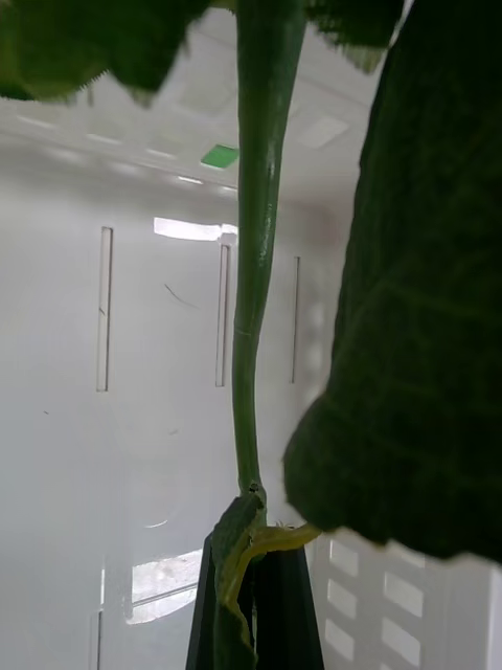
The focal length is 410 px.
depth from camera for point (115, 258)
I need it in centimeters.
18.8 cm
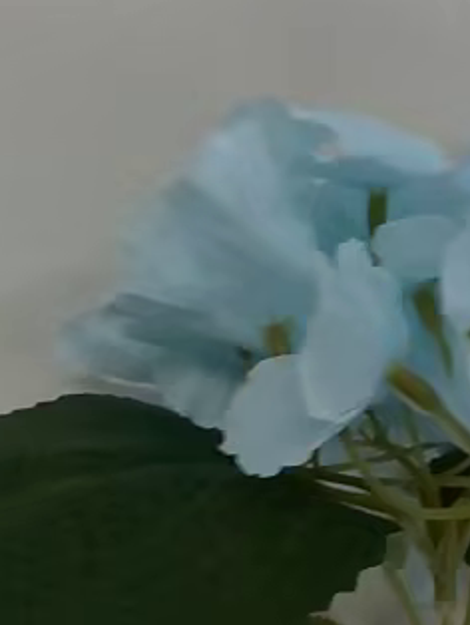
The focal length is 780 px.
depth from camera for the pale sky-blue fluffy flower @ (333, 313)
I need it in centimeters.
12.4 cm
